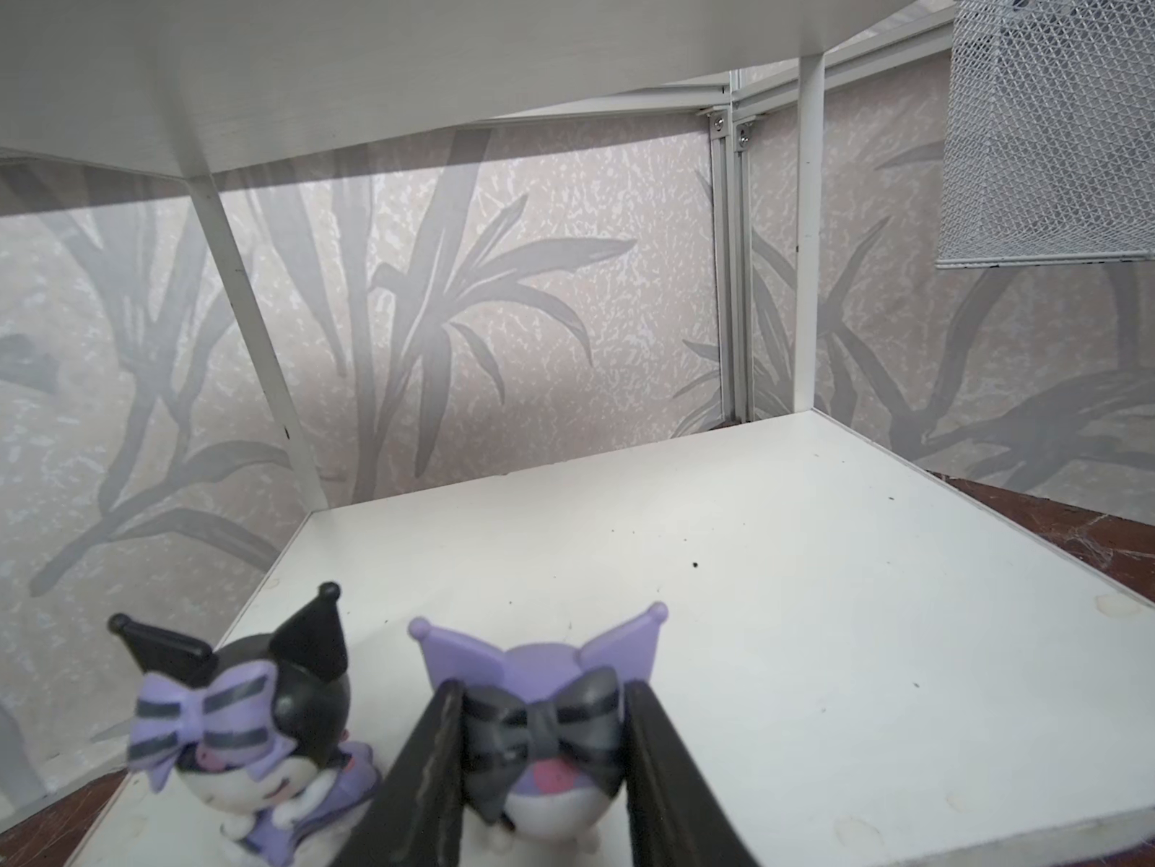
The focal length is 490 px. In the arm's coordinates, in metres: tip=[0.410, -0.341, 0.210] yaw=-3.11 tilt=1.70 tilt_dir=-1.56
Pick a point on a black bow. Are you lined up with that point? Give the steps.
Black bow: at (587, 719)
Going straight down, the gripper lands at: (543, 713)
Error right in the image ~ 0.008 m
Error up in the image ~ -0.007 m
Image right, in the arm's axes = (cos(yaw), sin(yaw)) = (cos(-3.11), sin(-3.11)) = (-1.000, -0.032)
Image up, in the arm's axes = (-sin(yaw), cos(yaw)) = (0.032, -1.000)
Move = error right * image right + error up * image up = 0.008 * (-1.000, -0.032) + (-0.007) * (0.032, -1.000) = (-0.008, 0.007) m
Target = tip + move = (0.410, -0.341) + (-0.008, 0.007) = (0.402, -0.334) m
Distance to move = sqrt((-0.008)**2 + 0.007**2) = 0.011 m
Lined up (within 0.02 m)? 0.011 < 0.02, so yes
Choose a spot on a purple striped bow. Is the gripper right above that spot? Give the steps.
Purple striped bow: at (237, 707)
Going straight down, the gripper lands at: (543, 713)
Error right in the image ~ -0.057 m
Error up in the image ~ 0.000 m
Image right, in the arm's axes = (cos(yaw), sin(yaw)) = (cos(-3.11), sin(-3.11)) = (-1.000, -0.032)
Image up, in the arm's axes = (-sin(yaw), cos(yaw)) = (0.032, -1.000)
Move = error right * image right + error up * image up = -0.057 * (-1.000, -0.032) + 0.000 * (0.032, -1.000) = (0.057, 0.002) m
Target = tip + move = (0.410, -0.341) + (0.057, 0.002) = (0.467, -0.339) m
Distance to move = sqrt(0.057**2 + 0.002**2) = 0.057 m
Lined up (within 0.02 m)? 0.057 >= 0.02, so no
